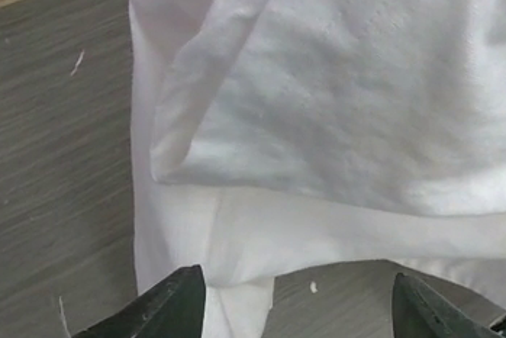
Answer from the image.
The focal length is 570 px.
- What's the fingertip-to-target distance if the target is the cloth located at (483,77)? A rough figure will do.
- 68 mm
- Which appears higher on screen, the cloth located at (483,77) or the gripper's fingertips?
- the cloth located at (483,77)
